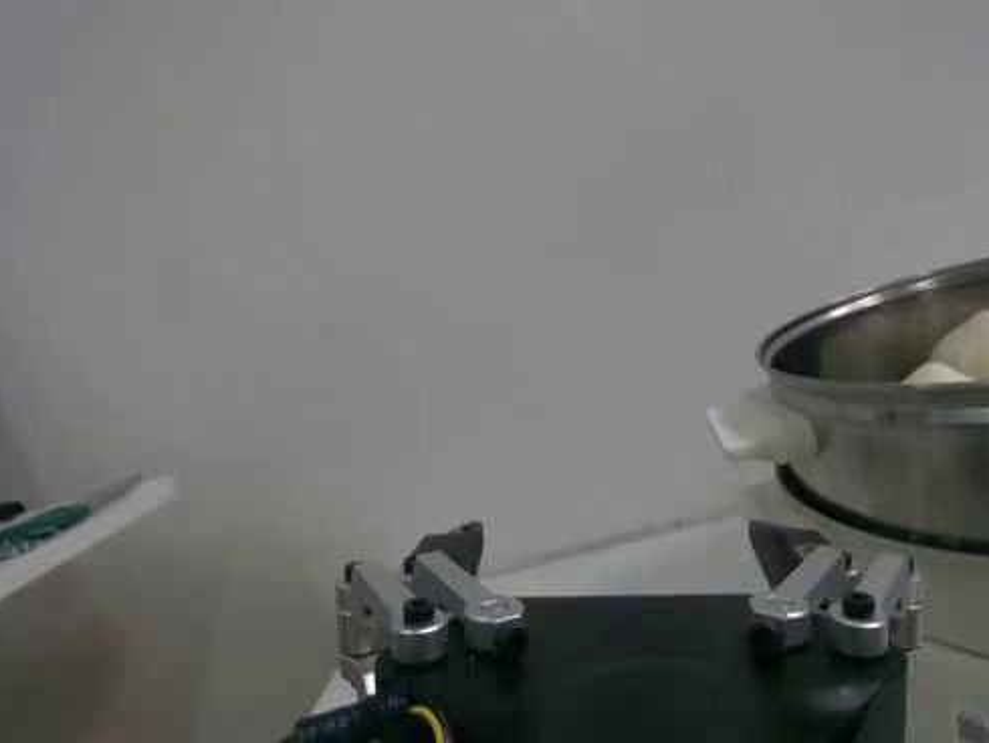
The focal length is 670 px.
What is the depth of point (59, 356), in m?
0.69
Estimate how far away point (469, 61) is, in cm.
61.6
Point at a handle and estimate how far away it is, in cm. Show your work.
Pixel: (763, 433)
Endpoints: (724, 449), (800, 415)
Size in pixels = sqrt((800 - 724)^2 + (449 - 415)^2) = 83 px
True size: about 4.2 cm
Distance = focal length * true size / size in pixels = 670 * 4.2 / 83 = 33.9 cm
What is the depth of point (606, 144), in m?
0.63
